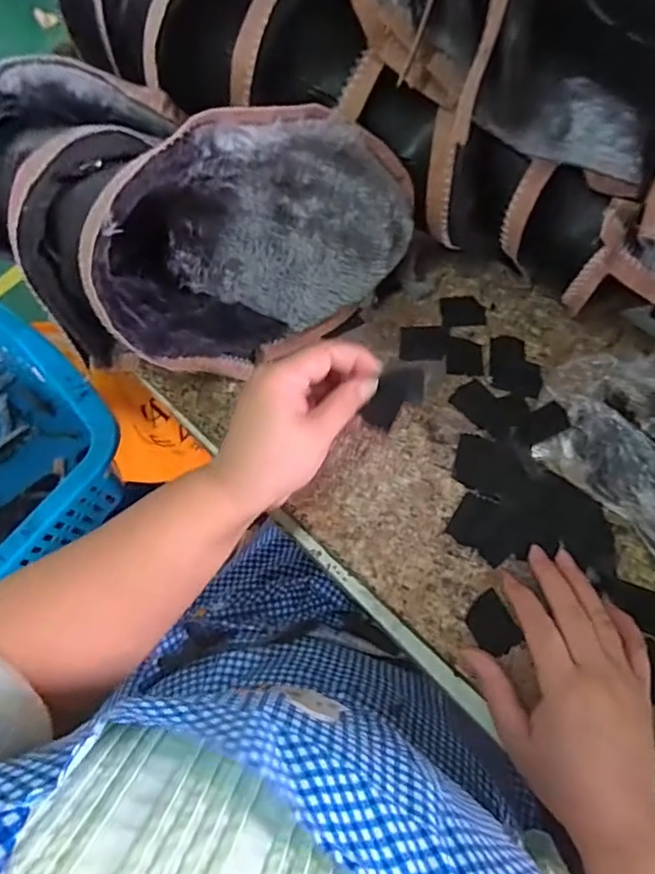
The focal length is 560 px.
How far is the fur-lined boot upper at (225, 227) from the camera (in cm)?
40.3
